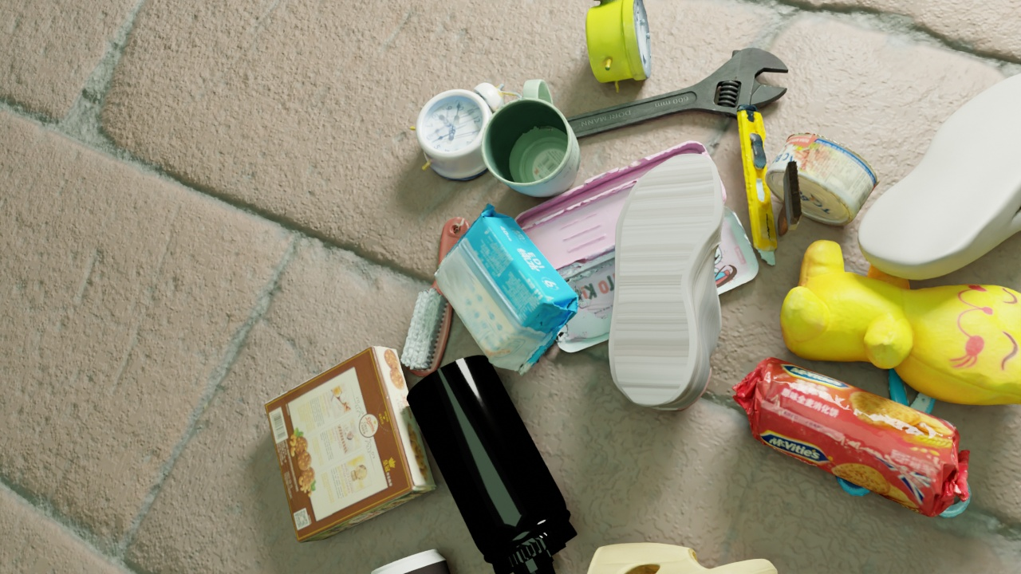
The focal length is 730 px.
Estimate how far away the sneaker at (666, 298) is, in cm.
64.5
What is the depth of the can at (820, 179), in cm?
64.5
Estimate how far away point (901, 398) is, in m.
0.604
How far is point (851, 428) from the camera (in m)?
0.544
